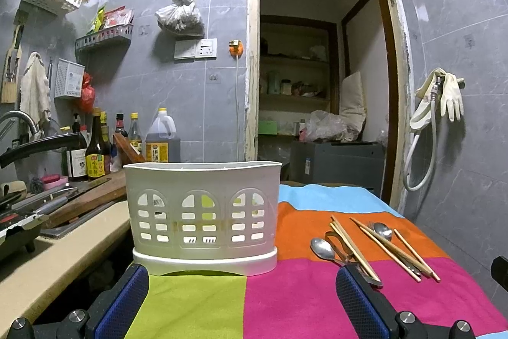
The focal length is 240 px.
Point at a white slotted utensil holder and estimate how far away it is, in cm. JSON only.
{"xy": [203, 215], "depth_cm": 24.6}
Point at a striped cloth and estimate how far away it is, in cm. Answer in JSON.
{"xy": [293, 310], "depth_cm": 21.1}
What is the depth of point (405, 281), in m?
0.232
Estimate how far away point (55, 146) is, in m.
0.337
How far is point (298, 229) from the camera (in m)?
0.392
